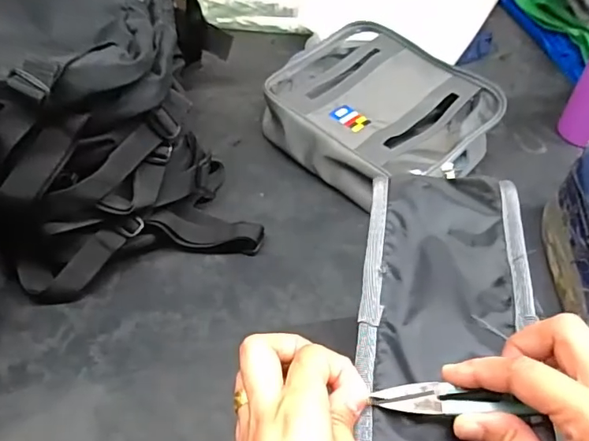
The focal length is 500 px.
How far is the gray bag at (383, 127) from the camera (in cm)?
68.2
